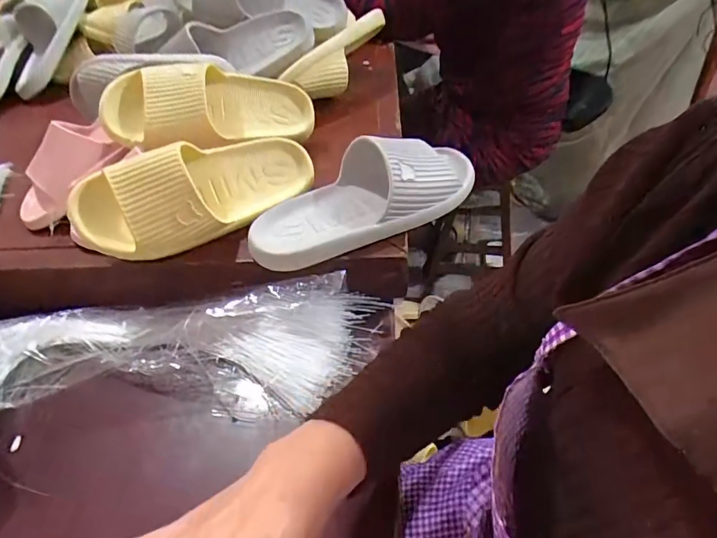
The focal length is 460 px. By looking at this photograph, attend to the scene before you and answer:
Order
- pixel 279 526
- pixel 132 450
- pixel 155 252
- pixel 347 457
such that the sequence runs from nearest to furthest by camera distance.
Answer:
pixel 279 526 < pixel 347 457 < pixel 132 450 < pixel 155 252

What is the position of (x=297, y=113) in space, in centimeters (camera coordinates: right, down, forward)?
(-8.1, -20.6, 60.9)

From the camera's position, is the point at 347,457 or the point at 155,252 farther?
the point at 155,252

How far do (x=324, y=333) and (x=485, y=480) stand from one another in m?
0.254

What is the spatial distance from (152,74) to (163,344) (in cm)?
30.7

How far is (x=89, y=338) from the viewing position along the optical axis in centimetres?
48.9

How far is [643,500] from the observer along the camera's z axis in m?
0.204

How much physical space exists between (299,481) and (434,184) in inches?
13.31

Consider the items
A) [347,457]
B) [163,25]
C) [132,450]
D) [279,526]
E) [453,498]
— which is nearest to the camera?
[279,526]

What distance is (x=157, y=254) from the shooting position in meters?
0.471

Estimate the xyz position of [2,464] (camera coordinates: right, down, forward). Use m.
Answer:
(-0.323, 0.178, 0.418)

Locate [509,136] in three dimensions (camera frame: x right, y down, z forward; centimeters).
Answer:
(33.2, -29.2, 101.4)

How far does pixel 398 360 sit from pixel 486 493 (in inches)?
9.76

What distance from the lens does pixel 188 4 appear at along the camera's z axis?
69.0cm

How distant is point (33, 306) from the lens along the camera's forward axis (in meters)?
0.554

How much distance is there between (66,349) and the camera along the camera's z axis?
1.578 ft

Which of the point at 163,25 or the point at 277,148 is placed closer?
the point at 277,148

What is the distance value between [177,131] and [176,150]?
92 millimetres

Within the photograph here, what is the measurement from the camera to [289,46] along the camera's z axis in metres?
0.654

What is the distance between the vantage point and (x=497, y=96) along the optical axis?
94.7 centimetres

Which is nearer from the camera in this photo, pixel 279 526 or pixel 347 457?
pixel 279 526

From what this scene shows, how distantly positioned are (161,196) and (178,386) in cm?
19.0

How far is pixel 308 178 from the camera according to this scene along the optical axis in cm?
54.3
